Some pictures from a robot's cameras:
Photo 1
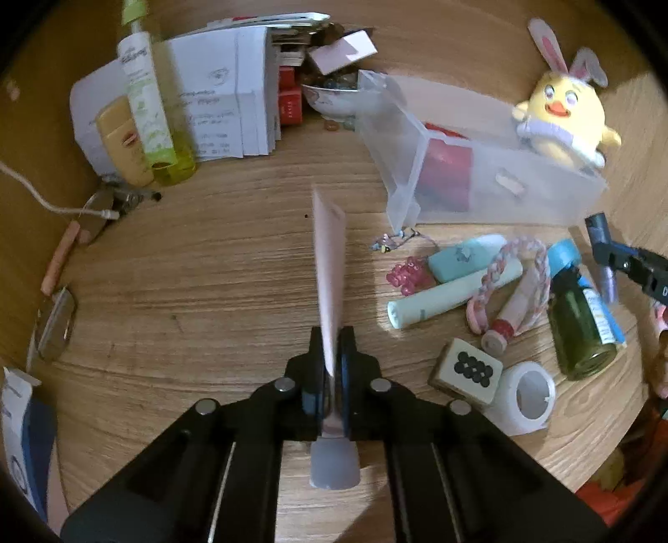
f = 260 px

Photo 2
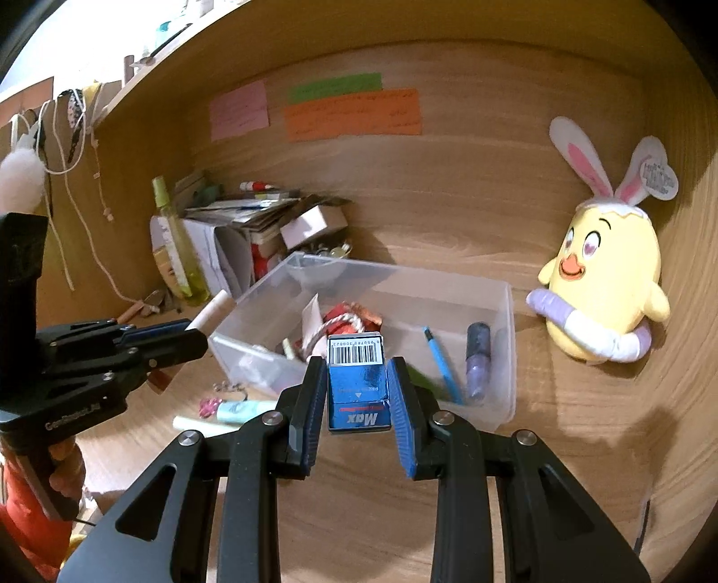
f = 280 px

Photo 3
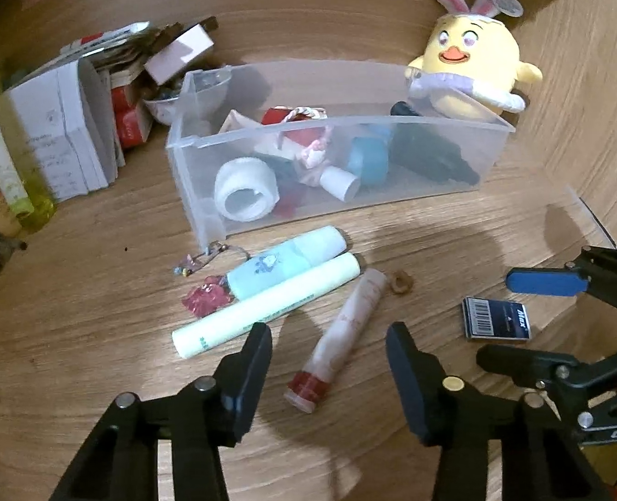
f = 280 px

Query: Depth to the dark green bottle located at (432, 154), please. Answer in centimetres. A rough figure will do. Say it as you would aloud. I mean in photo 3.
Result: eighteen centimetres
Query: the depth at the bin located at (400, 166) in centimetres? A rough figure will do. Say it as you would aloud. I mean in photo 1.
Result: fifteen centimetres
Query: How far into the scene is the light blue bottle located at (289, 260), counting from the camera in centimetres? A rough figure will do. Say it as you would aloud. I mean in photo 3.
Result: sixteen centimetres
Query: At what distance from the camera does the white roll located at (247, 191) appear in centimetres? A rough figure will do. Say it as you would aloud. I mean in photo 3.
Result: sixteen centimetres
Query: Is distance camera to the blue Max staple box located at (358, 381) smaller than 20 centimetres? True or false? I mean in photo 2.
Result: true
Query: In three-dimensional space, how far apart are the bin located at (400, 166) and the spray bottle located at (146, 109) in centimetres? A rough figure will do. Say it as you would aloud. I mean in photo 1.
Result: twenty-one centimetres
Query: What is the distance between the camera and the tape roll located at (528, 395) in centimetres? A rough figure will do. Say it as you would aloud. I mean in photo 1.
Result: ten centimetres
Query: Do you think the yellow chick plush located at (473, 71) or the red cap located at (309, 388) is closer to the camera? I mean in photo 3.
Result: the red cap
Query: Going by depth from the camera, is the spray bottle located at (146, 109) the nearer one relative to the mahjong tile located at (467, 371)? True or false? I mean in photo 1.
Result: false
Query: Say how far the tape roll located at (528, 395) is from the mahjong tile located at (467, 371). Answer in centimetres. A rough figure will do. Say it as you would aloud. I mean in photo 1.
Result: five centimetres
